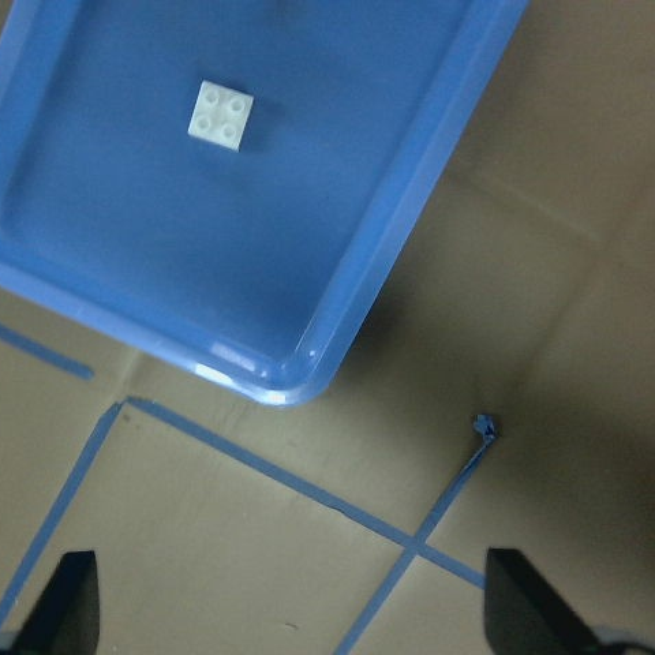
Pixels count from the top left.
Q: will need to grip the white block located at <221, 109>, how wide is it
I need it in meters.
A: 0.032 m
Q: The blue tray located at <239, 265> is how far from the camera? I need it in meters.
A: 0.417 m
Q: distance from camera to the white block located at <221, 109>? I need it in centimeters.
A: 37.8 cm
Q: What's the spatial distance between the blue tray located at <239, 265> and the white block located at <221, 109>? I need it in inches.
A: 3.9 in
